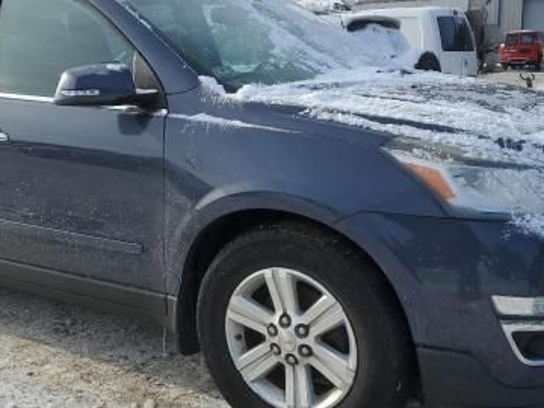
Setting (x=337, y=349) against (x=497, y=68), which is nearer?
(x=337, y=349)

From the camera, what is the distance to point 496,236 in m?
2.37

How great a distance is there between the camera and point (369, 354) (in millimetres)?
2524

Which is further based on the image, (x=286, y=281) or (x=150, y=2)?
(x=150, y=2)

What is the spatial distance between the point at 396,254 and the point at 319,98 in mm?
666

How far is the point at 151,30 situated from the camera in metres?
3.07

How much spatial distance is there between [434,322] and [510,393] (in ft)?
1.01

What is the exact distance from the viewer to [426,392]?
2.53m

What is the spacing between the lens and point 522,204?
94.5 inches

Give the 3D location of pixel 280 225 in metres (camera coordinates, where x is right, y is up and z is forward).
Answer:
(0.03, -0.07, 2.69)

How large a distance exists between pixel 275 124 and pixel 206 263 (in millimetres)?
603

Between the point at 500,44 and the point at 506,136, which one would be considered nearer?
the point at 506,136

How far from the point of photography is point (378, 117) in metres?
2.64

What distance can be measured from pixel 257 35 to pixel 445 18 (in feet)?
36.0

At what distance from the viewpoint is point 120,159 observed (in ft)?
9.77

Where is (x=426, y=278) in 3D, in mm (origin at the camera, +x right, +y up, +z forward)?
(456, -221, 2422)

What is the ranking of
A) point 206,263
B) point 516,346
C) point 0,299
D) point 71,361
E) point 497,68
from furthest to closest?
point 497,68 > point 0,299 > point 71,361 > point 206,263 > point 516,346

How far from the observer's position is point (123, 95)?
286 centimetres

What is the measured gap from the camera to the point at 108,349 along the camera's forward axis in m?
3.63

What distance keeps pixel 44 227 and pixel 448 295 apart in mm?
1666

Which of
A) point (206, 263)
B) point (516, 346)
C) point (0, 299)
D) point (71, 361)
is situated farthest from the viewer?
point (0, 299)

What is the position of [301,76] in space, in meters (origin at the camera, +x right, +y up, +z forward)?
(0.12, 0.51, 3.29)

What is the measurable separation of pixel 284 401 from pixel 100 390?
0.87 metres
